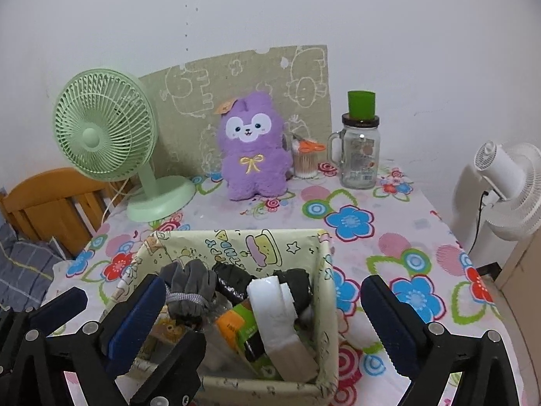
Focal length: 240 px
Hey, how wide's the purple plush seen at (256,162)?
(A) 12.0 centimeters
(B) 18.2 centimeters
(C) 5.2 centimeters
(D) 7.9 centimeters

(A)

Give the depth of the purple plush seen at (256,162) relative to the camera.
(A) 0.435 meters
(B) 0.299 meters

(A)

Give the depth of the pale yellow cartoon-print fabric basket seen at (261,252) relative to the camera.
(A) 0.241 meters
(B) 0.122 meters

(A)

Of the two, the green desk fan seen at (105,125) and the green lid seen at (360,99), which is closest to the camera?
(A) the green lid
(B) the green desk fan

(B)

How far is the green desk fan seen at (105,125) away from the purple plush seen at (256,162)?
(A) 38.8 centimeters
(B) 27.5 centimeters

(B)

